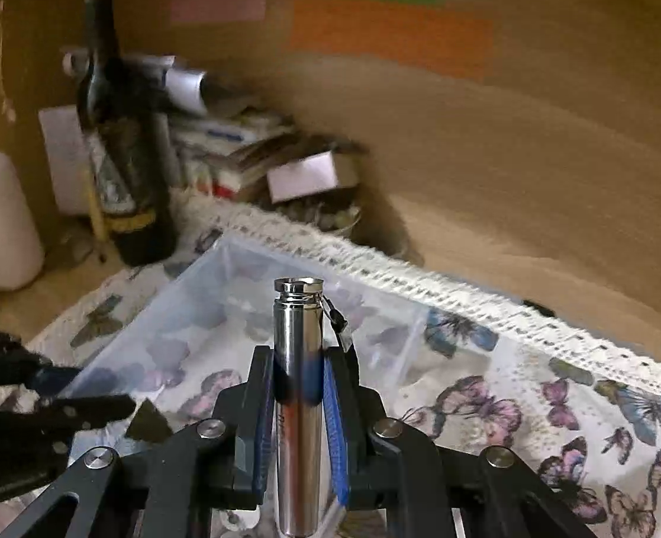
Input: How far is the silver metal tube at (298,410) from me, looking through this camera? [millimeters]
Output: That's 110 millimeters.
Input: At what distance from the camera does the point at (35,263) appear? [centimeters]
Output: Close to 32.4 centimeters.
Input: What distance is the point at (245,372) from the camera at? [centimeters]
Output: About 26.5 centimeters from the camera.
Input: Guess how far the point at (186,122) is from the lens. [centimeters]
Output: Somewhere near 33.1 centimeters.
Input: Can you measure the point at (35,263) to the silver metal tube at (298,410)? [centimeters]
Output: About 39.8 centimeters, straight-line.
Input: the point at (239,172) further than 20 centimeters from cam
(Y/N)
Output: Y
